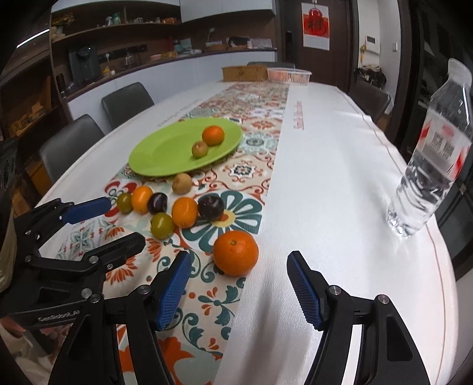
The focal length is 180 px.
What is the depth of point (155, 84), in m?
1.152
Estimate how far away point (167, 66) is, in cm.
119.8
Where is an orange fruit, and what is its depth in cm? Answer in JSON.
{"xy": [235, 249], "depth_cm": 14.1}
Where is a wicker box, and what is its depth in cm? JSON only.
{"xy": [239, 73], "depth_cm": 85.8}
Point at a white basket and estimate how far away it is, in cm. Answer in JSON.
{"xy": [276, 75], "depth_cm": 80.7}
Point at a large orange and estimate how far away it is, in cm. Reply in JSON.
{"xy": [212, 135], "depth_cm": 29.6}
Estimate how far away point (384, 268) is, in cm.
14.1
